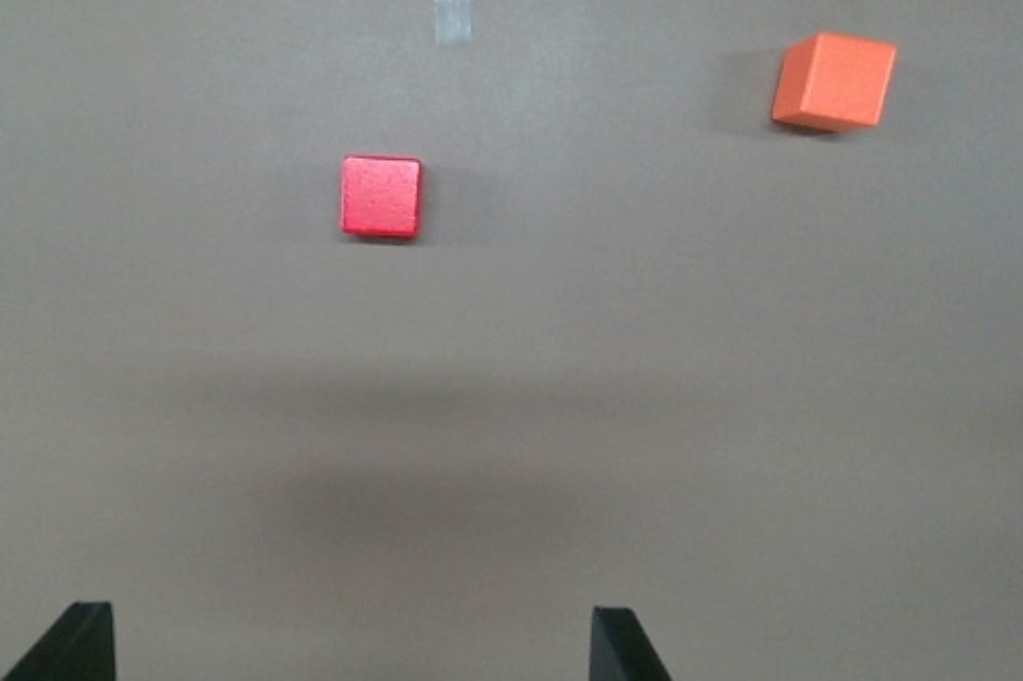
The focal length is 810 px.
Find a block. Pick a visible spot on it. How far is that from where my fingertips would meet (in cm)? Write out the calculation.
Where the fingertips would meet: at (356, 624), depth ≈ 16.4 cm
Block: at (832, 76), depth ≈ 48.6 cm
Forward = object depth - fingertip depth = 48.6 - 16.4 = 32.2 cm
Right of the fingertips ≈ 26.8 cm
Down from the fingertips ≈ -21.0 cm
Total distance = √(forward² + right² + down²) = √(32.2² + 26.8² + (-21.0)²) = 46.9 cm
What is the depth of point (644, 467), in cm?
58.2
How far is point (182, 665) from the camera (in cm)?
62.2
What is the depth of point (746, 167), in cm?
54.5
